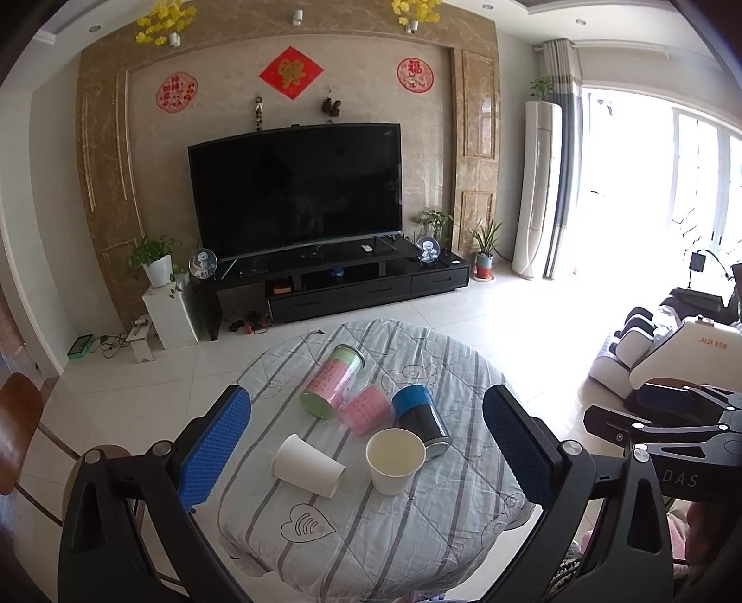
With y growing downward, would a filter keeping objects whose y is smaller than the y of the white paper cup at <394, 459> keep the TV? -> yes
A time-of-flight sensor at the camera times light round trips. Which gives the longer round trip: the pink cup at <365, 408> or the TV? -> the TV
